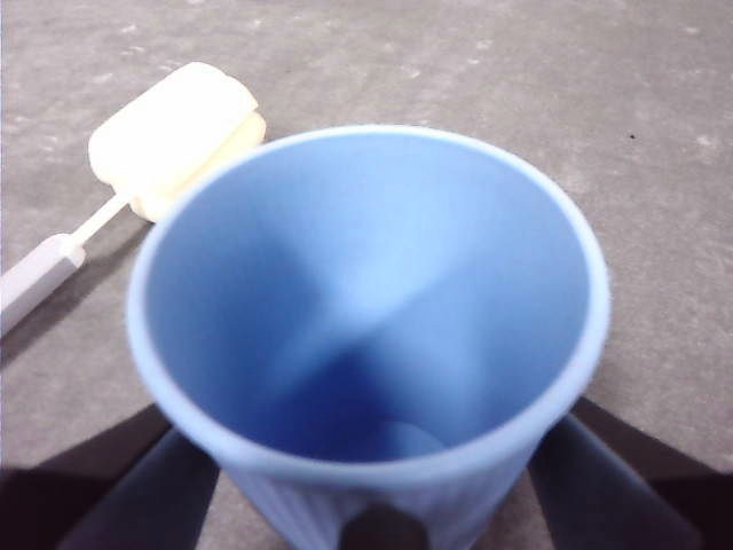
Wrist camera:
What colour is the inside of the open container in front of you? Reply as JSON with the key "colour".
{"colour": "blue"}
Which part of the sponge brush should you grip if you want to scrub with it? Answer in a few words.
The handle, not the sponge
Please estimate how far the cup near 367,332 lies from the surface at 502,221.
The distance is about 5.3 cm.
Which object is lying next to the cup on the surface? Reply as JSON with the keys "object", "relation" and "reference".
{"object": "sponge brush", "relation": "next to", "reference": "cup"}
